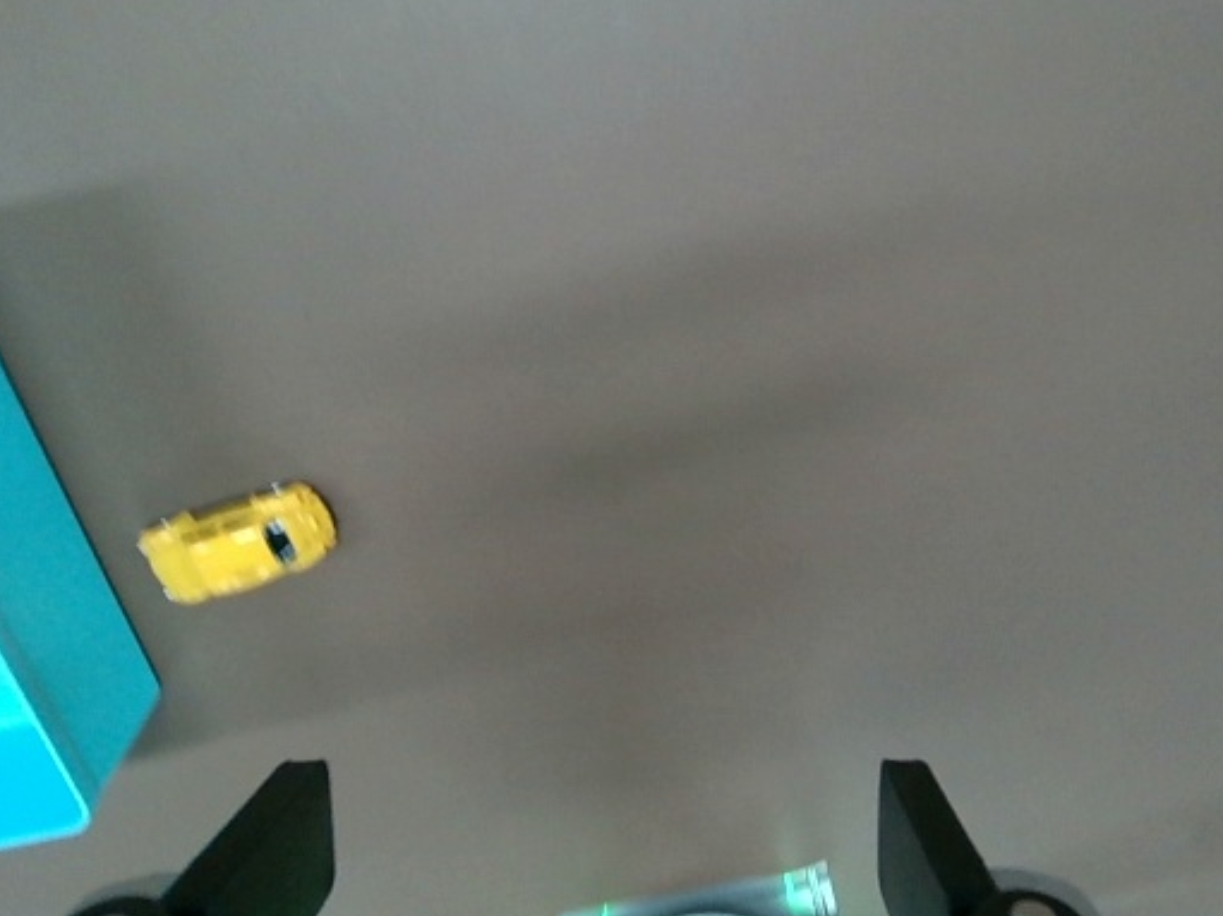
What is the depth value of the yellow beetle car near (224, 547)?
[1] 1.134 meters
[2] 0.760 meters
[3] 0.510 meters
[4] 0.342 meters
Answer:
3
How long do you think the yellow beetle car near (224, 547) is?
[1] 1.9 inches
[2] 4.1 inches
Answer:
2
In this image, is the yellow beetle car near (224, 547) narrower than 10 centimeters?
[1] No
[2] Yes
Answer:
2
